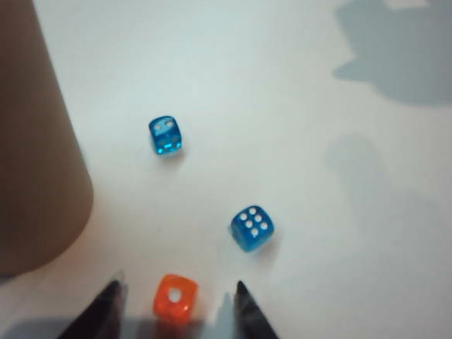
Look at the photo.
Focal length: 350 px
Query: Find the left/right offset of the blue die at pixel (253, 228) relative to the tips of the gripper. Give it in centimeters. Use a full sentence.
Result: In the left-right direction, the blue die at pixel (253, 228) is displaced from the claw by 2.3 cm to the right.
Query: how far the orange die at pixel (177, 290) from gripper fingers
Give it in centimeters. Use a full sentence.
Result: The orange die at pixel (177, 290) is located 1.9 cm from the end effector's fingertips.
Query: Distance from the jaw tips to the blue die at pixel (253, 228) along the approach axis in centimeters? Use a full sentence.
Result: The remaining forward travel before the fingers are even with the blue die at pixel (253, 228) is 2.8 cm.
